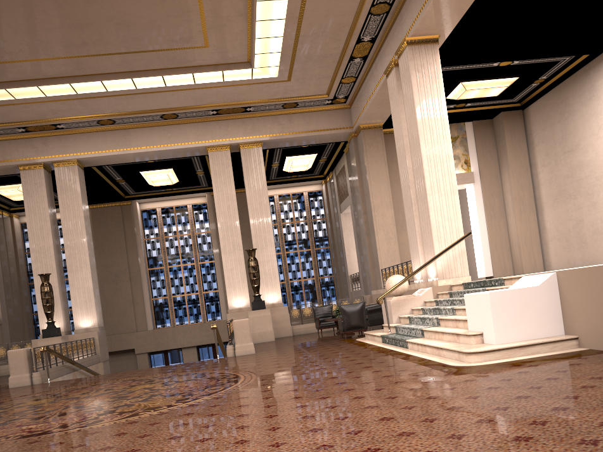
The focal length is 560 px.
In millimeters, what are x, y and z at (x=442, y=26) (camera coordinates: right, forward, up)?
(2962, 12266, 4142)

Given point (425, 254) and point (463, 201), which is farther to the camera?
point (463, 201)

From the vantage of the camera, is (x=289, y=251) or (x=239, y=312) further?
(x=289, y=251)

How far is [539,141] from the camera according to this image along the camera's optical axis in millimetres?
18115

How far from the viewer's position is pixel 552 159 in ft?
57.3

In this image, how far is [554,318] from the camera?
6.97 metres

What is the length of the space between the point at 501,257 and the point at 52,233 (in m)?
14.6

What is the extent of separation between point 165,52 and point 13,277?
1394cm

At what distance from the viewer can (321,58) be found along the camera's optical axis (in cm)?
1537

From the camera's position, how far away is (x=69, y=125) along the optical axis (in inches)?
686

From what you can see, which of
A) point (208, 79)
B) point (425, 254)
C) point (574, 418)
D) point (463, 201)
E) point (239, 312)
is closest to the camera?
point (574, 418)

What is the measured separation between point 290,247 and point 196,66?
466 inches

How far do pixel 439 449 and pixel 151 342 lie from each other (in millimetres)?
21728

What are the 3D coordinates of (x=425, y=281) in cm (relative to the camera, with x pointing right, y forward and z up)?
(289, 1292, -130)

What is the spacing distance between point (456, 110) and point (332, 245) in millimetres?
8799

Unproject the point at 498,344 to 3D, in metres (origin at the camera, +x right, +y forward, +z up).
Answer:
(2.47, 6.84, -1.48)

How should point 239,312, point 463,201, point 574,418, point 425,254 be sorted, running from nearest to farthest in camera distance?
point 574,418
point 425,254
point 239,312
point 463,201

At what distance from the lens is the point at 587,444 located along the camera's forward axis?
2.96 metres

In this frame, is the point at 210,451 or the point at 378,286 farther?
the point at 378,286

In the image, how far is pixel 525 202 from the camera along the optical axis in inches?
727

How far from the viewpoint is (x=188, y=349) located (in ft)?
77.8

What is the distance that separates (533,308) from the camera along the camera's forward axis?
22.8ft

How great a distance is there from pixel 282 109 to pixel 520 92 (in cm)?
737
